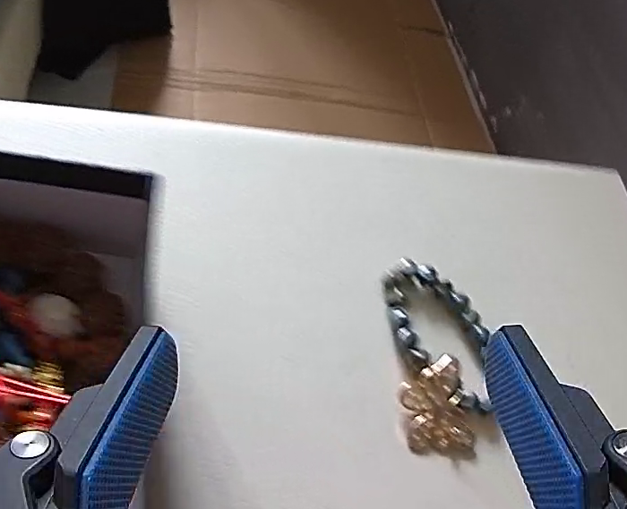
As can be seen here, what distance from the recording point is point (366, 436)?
21.2cm

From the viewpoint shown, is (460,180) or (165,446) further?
(460,180)

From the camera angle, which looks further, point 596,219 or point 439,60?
point 439,60

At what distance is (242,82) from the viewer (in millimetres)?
882

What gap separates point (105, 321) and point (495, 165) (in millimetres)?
230

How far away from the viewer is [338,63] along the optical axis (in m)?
0.980

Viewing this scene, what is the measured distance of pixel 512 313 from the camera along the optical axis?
26.1 cm

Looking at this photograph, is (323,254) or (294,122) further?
(294,122)

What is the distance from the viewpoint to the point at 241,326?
0.217 m

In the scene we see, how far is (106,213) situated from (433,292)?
0.150 metres

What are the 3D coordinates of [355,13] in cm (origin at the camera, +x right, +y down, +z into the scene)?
(8.7, -50.3, 107.5)

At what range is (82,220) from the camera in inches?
7.10

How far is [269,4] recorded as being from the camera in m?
1.007

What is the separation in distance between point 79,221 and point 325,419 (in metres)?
0.118

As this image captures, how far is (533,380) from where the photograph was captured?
0.310 feet

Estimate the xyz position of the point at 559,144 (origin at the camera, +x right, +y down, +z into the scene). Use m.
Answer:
(0.409, -0.175, 0.838)

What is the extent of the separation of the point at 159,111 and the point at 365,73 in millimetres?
400

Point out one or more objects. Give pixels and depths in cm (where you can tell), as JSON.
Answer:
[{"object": "gold knot charm", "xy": [438, 415], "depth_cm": 22.0}, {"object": "dark grey beaded bracelet", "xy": [436, 324]}]
